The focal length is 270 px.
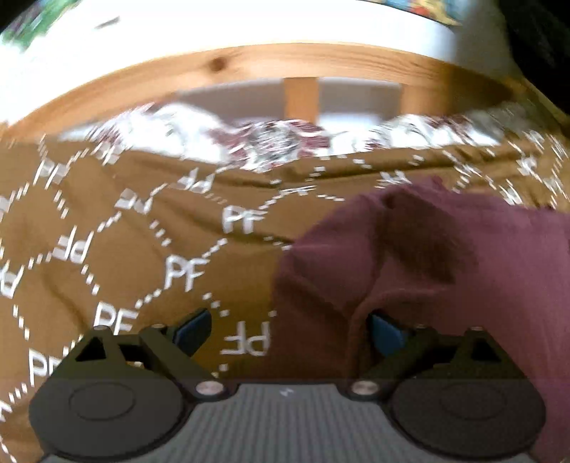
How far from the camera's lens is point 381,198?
0.189m

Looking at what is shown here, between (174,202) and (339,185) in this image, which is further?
(339,185)

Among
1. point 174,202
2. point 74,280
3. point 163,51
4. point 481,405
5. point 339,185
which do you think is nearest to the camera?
point 481,405

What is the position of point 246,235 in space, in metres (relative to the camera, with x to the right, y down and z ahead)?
(-0.032, -0.008, 0.207)

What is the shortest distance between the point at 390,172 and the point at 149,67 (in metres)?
0.309

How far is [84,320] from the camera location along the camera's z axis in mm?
137

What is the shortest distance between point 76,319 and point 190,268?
9.7 cm

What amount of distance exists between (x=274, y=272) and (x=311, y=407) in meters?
0.142

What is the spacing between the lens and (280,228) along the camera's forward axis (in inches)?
8.22

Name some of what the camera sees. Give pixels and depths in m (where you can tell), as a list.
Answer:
- brown bedspread (118, 228): 0.179 m
- wooden bed rail (249, 64): 0.266 m
- maroon garment (445, 270)

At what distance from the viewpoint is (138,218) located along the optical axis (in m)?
0.189

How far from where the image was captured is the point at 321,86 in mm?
312

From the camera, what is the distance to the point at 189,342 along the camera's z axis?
0.366ft

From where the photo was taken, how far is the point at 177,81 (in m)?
0.258

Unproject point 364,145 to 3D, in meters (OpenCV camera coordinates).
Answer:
(0.100, -0.131, 0.314)

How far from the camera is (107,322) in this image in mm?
146

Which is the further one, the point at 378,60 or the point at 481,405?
the point at 378,60

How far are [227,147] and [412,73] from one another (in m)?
0.297
